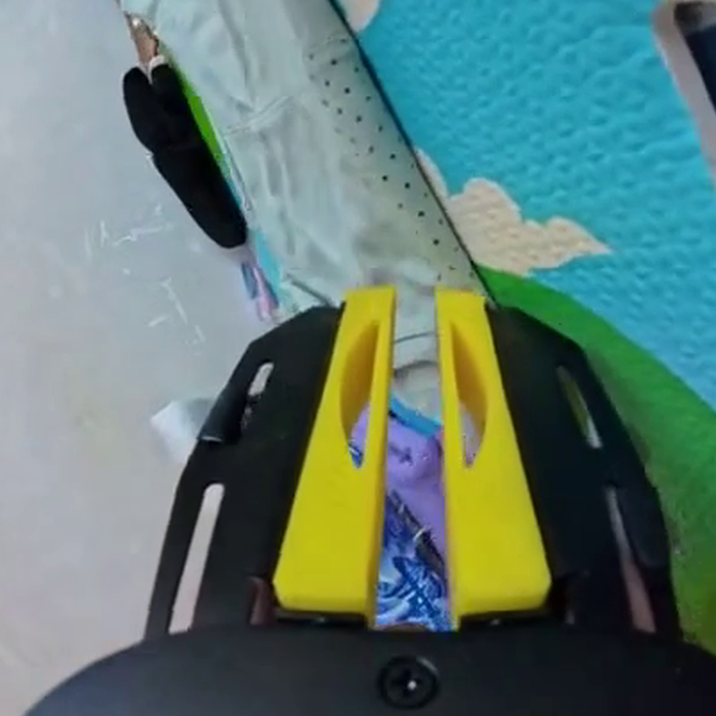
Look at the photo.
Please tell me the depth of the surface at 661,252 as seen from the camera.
~0.085 m

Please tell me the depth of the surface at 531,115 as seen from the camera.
~0.093 m

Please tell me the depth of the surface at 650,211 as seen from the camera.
~0.082 m

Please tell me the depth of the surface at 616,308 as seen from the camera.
~0.106 m

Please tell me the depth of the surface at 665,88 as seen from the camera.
~0.064 m

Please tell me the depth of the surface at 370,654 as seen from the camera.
~0.053 m

